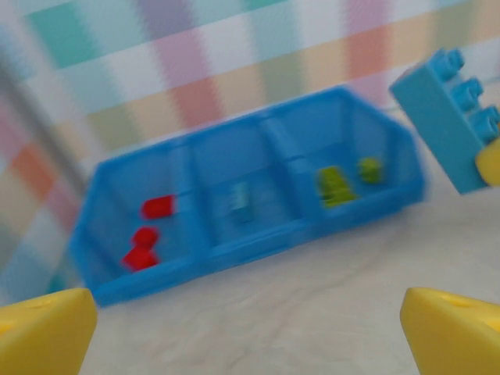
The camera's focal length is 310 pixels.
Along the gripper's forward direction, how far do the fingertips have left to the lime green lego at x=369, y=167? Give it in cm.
About 37.1 cm
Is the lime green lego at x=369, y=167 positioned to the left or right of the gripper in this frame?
Right
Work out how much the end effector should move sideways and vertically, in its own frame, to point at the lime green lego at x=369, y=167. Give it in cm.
19.1 cm right; 10.6 cm down
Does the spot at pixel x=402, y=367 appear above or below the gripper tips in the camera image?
Below
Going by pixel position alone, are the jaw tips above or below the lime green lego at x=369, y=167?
Below
